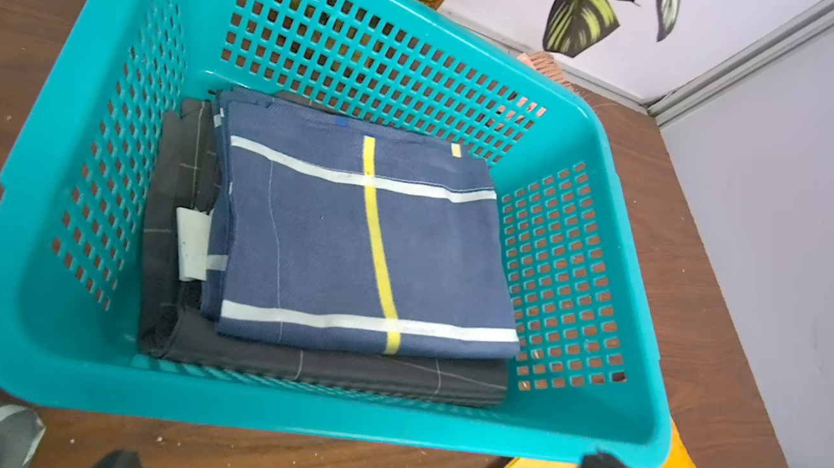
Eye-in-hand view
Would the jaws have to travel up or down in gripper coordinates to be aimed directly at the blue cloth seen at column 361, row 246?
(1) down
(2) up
1
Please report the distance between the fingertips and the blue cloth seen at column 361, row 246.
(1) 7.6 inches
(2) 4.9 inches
1
